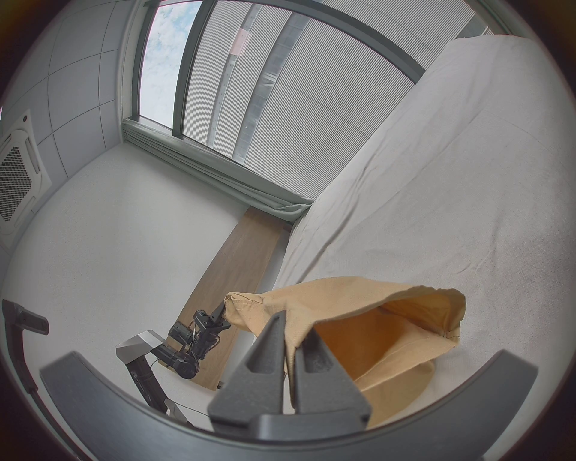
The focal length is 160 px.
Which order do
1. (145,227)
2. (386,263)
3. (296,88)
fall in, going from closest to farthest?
(386,263), (296,88), (145,227)

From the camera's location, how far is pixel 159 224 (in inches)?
42.46

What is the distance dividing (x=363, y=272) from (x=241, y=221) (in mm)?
1182

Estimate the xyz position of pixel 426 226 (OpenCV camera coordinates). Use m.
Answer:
(0.300, -0.009, 0.265)

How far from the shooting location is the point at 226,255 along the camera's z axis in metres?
1.15

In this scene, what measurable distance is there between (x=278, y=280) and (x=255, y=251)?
35.6 cm

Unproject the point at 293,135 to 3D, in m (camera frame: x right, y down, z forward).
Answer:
(0.047, -0.734, 1.095)

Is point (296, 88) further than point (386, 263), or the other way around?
point (296, 88)

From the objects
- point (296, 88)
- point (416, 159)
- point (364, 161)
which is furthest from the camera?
point (296, 88)

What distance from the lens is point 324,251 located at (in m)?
0.67

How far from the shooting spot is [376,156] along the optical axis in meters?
0.64

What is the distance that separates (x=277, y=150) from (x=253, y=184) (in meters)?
0.36

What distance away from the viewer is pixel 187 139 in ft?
4.35

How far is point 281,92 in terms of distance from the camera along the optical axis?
0.90m

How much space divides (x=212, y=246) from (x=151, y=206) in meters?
0.72

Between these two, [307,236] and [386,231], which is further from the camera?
[307,236]

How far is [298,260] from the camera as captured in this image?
91.0cm

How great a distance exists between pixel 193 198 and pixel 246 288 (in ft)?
3.26

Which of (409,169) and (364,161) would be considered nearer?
(409,169)

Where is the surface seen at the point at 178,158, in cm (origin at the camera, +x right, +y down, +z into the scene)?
(-109.3, -72.0, 127.7)

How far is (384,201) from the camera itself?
0.45 m

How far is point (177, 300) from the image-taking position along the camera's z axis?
0.85 metres

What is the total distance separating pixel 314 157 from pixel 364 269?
1035 millimetres
